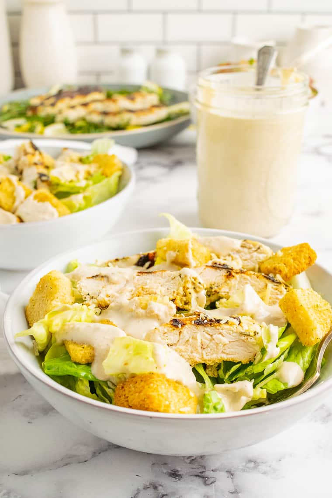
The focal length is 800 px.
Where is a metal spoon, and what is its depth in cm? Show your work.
Location: (264, 63)
Edge pixels: (258, 86), (269, 46)
Size in the image = √((269 − 258)² + (86 − 46)²) = 41 px
Physical size ≈ 3.2 cm
Distance = focal length × physical size / size in the image = 800 × 3.2 / 41 = 62.4 cm
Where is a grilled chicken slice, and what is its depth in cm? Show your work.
Location: (138, 285)
Edge pixels: (67, 276), (203, 290)
Size in the image = √((203 − 67)² + (290 − 276)²) = 137 px
Physical size ≈ 8.2 cm
Distance = focal length × physical size / size in the image = 800 × 8.2 / 137 = 47.9 cm
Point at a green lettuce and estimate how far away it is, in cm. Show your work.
Location: (57, 323)
Edge pixels: (15, 337), (88, 308)
Size in the image = √((88 − 15)² + (337 − 308)²) = 79 px
Physical size ≈ 4.5 cm
Distance = focal length × physical size / size in the image = 800 × 4.5 / 79 = 45.6 cm
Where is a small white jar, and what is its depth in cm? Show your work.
Location: (168, 70)
Edge pixels: (157, 49), (181, 89)
Size in the image = √((181 − 157)² + (89 − 49)²) = 47 px
Physical size ≈ 6.6 cm
Distance = focal length × physical size / size in the image = 800 × 6.6 / 47 = 112.3 cm
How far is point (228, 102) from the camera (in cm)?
59.7
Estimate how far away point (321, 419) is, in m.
0.467
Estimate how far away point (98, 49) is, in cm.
118.7
